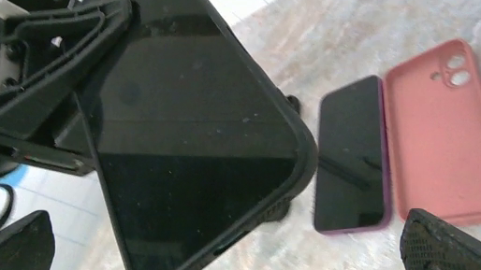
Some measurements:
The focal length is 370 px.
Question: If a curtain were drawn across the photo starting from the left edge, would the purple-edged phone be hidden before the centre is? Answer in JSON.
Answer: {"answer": "no"}

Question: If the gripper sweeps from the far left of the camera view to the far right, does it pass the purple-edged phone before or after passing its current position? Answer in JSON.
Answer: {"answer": "after"}

